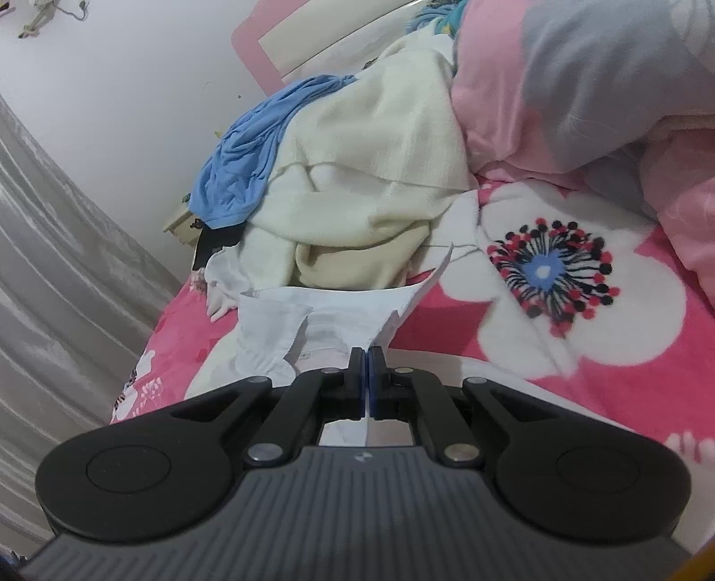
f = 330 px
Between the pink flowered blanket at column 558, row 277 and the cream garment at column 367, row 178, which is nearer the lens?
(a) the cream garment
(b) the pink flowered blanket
b

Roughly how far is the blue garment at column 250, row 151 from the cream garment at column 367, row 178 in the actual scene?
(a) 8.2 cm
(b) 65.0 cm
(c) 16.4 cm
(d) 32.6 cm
c

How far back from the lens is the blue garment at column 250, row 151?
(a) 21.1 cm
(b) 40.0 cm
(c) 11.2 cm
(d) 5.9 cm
b

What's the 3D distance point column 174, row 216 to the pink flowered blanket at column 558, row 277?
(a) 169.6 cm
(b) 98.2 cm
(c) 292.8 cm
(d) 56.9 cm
a

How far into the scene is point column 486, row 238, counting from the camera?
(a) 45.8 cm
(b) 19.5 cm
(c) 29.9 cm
c

